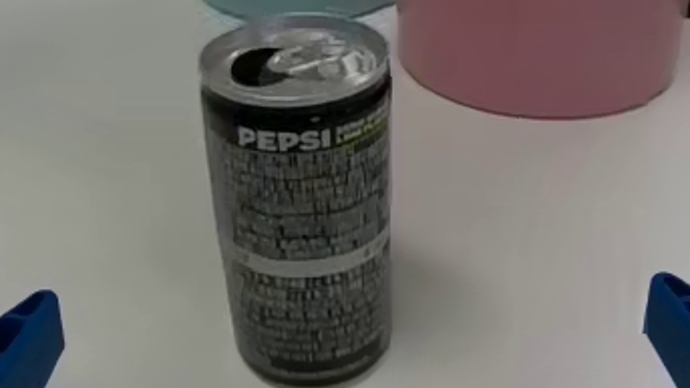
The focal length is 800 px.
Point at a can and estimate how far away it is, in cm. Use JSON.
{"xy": [296, 137], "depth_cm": 19.8}
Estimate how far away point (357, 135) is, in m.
0.204
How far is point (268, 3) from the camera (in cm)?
48.0
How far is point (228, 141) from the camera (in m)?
0.205
